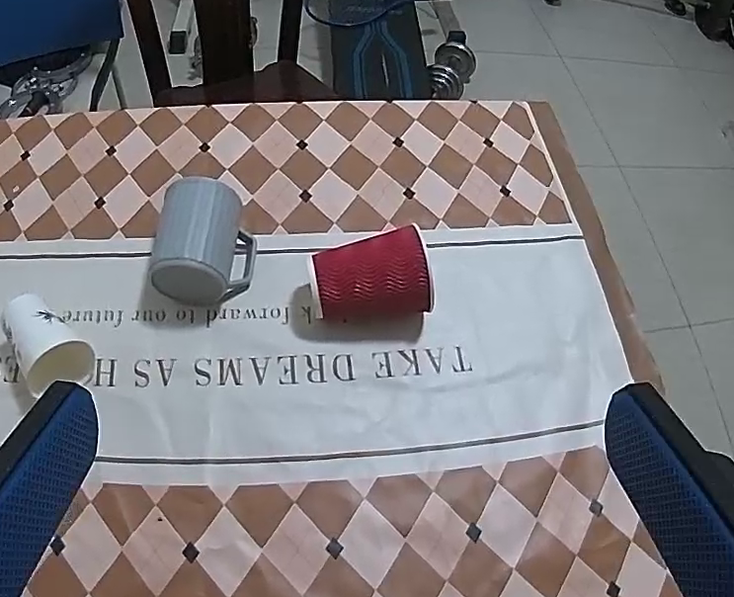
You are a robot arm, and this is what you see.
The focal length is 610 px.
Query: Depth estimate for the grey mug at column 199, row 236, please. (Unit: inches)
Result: Roughly 21.6 inches.
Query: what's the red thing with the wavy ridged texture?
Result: a paper cup on its side
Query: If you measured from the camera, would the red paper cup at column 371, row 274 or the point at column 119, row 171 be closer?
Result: The red paper cup at column 371, row 274.
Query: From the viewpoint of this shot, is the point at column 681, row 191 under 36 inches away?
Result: No.
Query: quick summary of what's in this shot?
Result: Two blue gripper fingers reach over a table with a diamond-patterned cloth, where a grey mug, a red cup and a white cup are lying on their sides.
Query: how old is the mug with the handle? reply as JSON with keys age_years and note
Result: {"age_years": null, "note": "can't tell the mug's age from a photo"}
